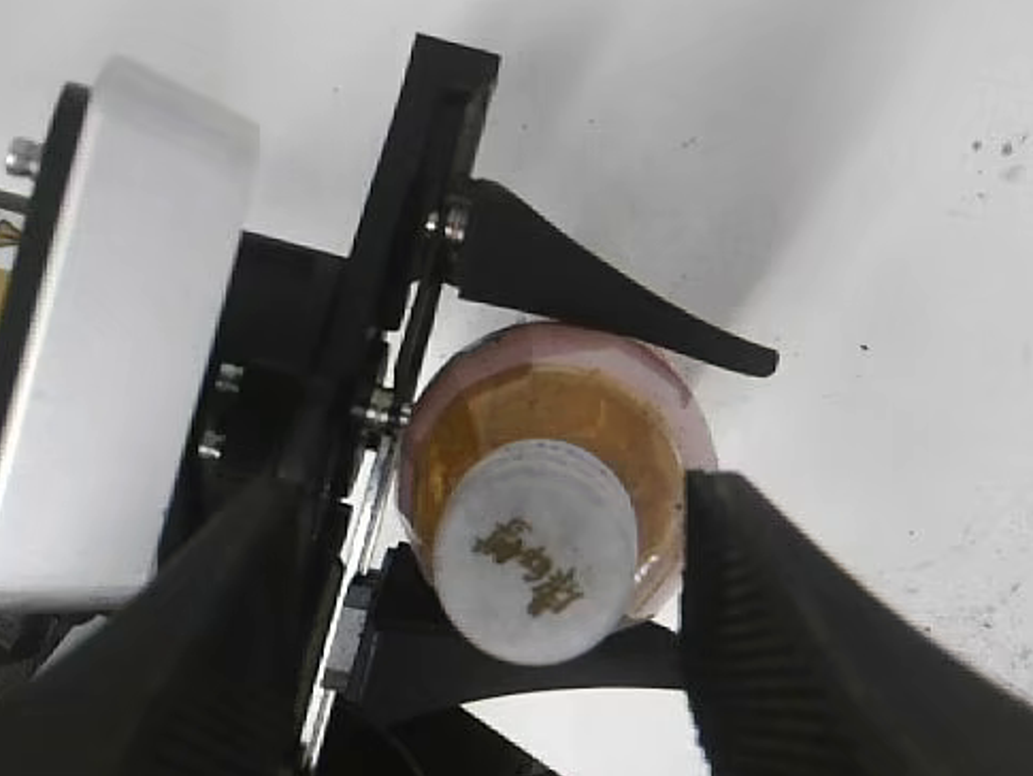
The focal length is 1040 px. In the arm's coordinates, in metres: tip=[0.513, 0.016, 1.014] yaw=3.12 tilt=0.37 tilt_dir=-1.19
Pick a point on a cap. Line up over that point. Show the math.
Cap: at (542, 555)
Going straight down, the gripper lands at: (520, 494)
Gap right in the picture ≈ 0.003 m
Gap up in the picture ≈ -0.009 m
Picture right, in the arm's axes = (cos(yaw), sin(yaw)) = (cos(3.12), sin(3.12)) = (-1.000, 0.022)
Picture up, in the arm's axes = (-sin(yaw), cos(yaw)) = (-0.022, -1.000)
Move = gap right × picture right + gap up × picture up = 0.003 × (-1.000, 0.022) + (-0.009) × (-0.022, -1.000) = (-0.003, 0.009) m
Goal = tip + move = (0.513, 0.016) + (-0.003, 0.009) = (0.510, 0.025) m
Length of the move = √((-0.003)² + 0.009²) = 0.009 m
Already lined up (within 0.02 m)? 0.009 < 0.02, so yes
